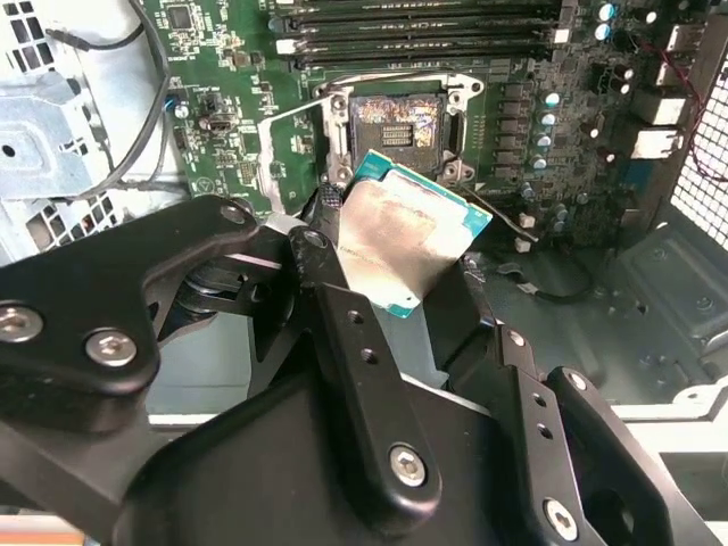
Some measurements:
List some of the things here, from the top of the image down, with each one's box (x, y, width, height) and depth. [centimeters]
- green computer motherboard: [144, 0, 559, 245]; 26.9 cm
- black cable: [46, 23, 98, 28]; 25.9 cm
- black cable: [109, 115, 80, 81]; 32.5 cm
- black cable: [489, 251, 106, 54]; 31.7 cm

